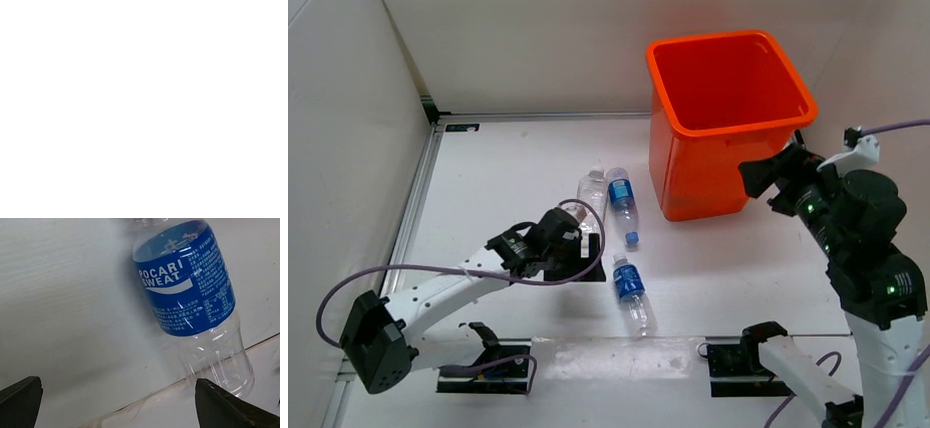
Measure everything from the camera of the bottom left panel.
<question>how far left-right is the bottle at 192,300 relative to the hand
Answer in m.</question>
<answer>0.052 m right</answer>
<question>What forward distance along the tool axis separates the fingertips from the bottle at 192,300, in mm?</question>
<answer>73 mm</answer>
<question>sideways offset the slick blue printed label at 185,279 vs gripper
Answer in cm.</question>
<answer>4.5 cm right</answer>
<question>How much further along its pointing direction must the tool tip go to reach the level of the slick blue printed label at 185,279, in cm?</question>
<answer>7.8 cm</answer>
